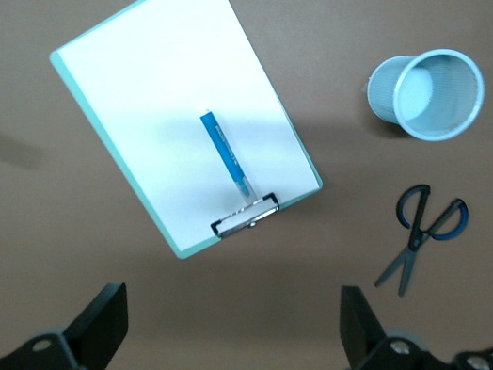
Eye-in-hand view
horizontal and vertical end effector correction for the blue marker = Left 3.9cm / up 5.7cm
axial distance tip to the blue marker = 29.4cm
